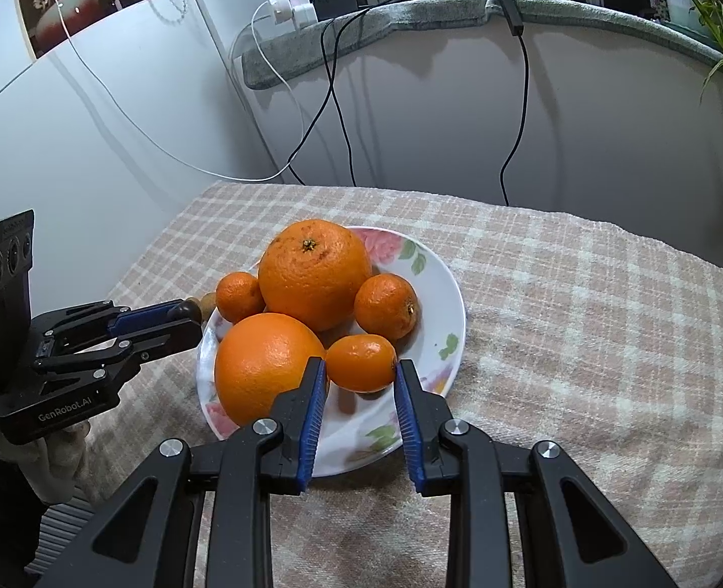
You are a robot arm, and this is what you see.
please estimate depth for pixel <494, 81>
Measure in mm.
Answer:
It's roughly 283 millimeters from the lens.
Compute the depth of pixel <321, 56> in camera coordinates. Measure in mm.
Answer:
I'd estimate 349 millimeters.
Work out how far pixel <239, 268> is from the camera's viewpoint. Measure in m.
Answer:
I'd estimate 0.303 meters.
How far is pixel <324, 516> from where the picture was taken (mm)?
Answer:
It's about 138 millimeters away.
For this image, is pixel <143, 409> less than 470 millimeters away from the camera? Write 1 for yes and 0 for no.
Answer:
1
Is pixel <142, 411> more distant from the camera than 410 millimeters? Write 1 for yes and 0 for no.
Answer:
0
